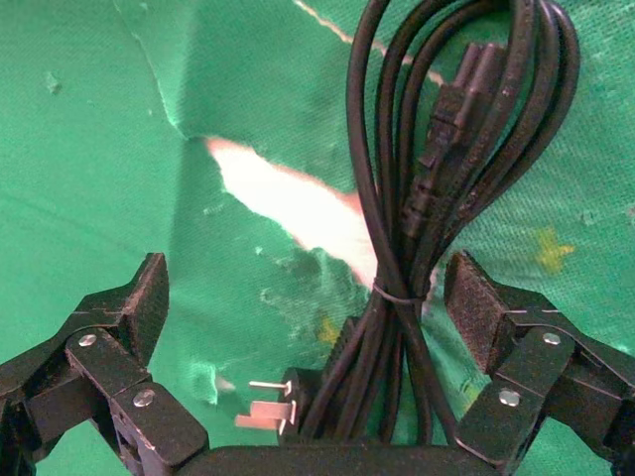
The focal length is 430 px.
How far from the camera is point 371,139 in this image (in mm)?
152

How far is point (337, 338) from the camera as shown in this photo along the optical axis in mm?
167

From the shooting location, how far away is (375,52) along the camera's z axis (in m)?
0.14

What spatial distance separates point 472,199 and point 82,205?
0.18 metres

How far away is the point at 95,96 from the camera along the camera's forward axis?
0.19 metres

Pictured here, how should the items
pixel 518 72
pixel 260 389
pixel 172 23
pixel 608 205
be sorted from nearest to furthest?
pixel 518 72 < pixel 608 205 < pixel 172 23 < pixel 260 389

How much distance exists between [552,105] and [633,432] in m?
0.09

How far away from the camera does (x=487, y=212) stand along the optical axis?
148 mm

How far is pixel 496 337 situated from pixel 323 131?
0.09 metres

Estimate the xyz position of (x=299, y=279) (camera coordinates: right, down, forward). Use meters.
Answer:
(-0.008, 0.017, 0.180)

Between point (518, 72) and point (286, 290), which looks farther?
point (286, 290)

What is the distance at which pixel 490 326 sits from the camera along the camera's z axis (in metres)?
0.13

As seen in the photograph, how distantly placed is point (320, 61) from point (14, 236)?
197mm

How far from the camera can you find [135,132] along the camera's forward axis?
0.617ft

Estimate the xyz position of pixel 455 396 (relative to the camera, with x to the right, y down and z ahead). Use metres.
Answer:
(0.053, 0.061, 0.170)

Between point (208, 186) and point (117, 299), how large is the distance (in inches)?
2.95

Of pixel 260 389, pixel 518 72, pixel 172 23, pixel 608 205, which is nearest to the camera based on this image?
pixel 518 72

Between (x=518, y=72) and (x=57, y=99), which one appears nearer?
(x=518, y=72)

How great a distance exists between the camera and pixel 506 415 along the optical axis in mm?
82

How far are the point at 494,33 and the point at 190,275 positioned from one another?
0.15m

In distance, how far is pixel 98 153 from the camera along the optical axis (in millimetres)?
197

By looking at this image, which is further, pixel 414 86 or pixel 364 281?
pixel 364 281

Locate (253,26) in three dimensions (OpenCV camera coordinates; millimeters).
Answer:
(-24, -79, 160)
